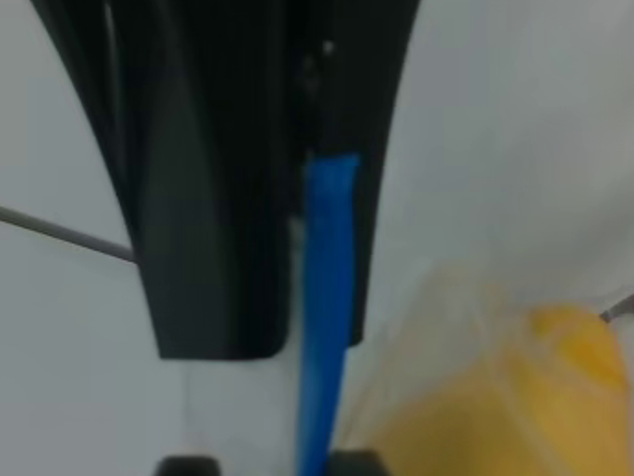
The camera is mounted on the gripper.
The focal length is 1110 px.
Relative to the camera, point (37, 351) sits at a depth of 0.525 m.
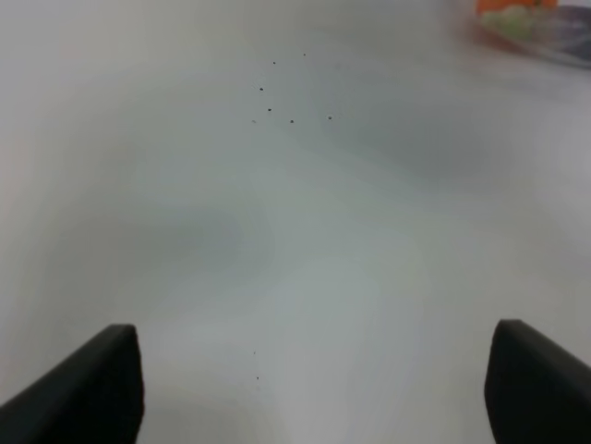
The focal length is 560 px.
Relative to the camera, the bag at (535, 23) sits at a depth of 0.561 m.
